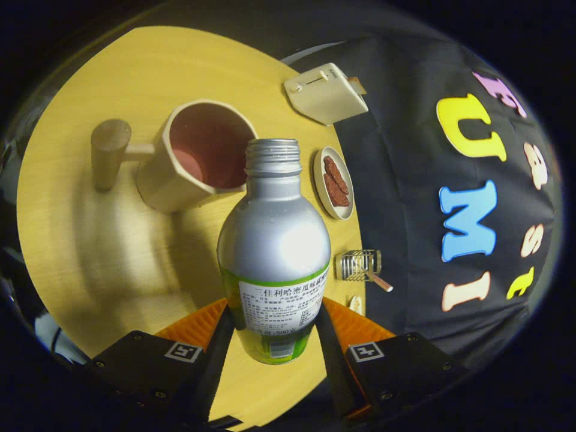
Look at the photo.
Query: Of the cream toaster at <325, 93> and the surface at <135, 333>, which one is farther from the camera? Tell me briefly.
Result: The farther one is the cream toaster at <325, 93>.
Query: Of the small oval dish at <333, 182> and the surface at <222, 248>, which one is farther from the camera? Tell me briefly.
Result: The farther one is the small oval dish at <333, 182>.
Query: Of the cream faceted cup at <202, 156> and the surface at <350, 126>, which one is farther from the camera? Tell me briefly.
Result: The farther one is the surface at <350, 126>.
Query: Of the surface at <427, 213> and the surface at <255, 144>, which one is farther from the camera? Tell me briefly.
Result: The farther one is the surface at <427, 213>.
Query: How far is the surface at <255, 144> located from the cream faceted cup at <202, 156>? (in metres) Tell me briefly.
Result: Around 0.156 metres.
